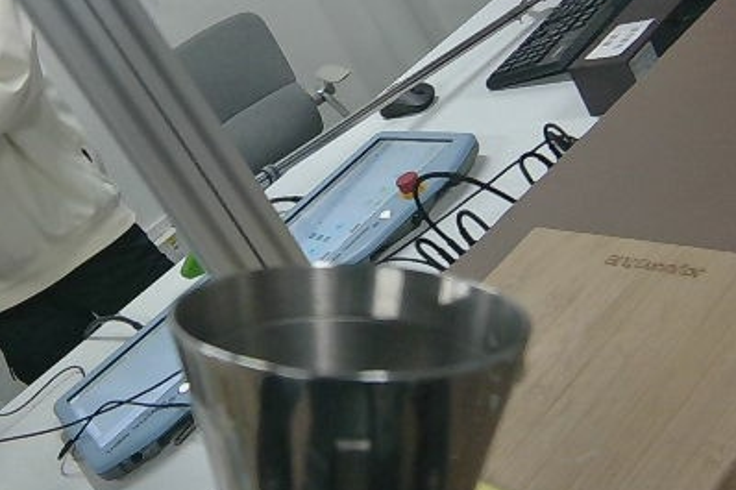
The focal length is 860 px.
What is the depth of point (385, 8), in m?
2.748
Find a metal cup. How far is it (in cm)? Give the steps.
Position in the image: (352, 383)
Endpoints: (200, 428), (494, 428)
Span in pixels = 494 - 200 = 294 px
Actual span ≈ 7.0 cm
Depth = focal length × actual span / span in pixels = 860 × 7.0 / 294 = 20.5 cm
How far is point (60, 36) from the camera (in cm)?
53.7
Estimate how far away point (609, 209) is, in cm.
66.8
